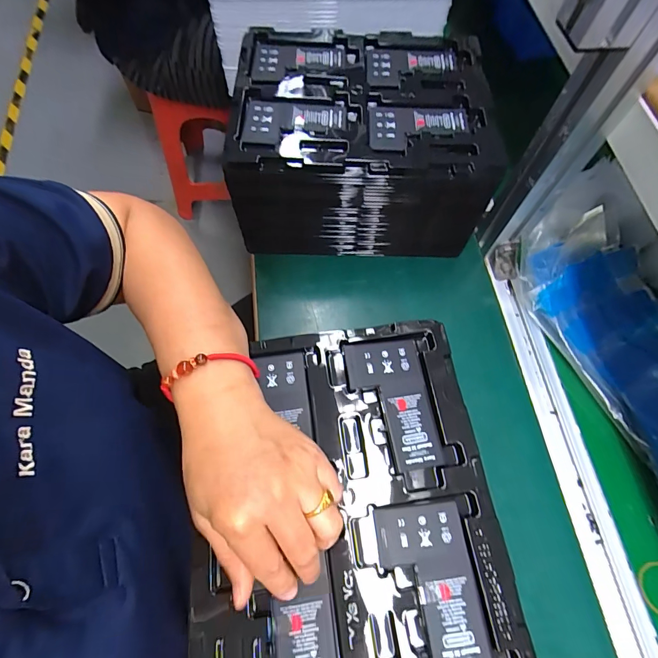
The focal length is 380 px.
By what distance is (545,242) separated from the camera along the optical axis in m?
0.45

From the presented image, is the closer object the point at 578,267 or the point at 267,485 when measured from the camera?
the point at 267,485

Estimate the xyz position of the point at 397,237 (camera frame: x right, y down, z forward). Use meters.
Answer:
(0.084, -0.112, 0.461)

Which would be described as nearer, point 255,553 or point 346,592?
point 255,553

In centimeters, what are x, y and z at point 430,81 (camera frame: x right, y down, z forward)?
(11.2, -27.5, 41.7)

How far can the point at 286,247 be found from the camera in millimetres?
477

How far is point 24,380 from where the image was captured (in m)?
0.21

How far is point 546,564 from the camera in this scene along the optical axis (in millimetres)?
356

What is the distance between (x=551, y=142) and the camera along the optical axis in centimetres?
34.8

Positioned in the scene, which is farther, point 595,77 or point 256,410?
point 595,77

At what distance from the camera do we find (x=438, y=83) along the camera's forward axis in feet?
1.37

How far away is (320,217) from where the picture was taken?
42.7 cm

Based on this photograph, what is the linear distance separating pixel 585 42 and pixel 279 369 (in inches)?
12.70

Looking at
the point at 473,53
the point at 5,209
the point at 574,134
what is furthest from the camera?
the point at 473,53

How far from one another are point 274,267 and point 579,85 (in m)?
0.35

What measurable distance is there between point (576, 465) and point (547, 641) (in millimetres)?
165

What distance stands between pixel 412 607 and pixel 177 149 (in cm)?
129.1

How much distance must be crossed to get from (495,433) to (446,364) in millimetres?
149

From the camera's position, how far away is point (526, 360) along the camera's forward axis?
44.8 cm

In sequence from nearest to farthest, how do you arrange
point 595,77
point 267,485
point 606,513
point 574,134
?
point 267,485 → point 595,77 → point 574,134 → point 606,513

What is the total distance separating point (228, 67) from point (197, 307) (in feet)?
1.51

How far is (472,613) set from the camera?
0.825 ft

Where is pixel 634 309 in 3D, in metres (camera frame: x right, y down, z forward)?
(0.362, -0.023, 0.446)
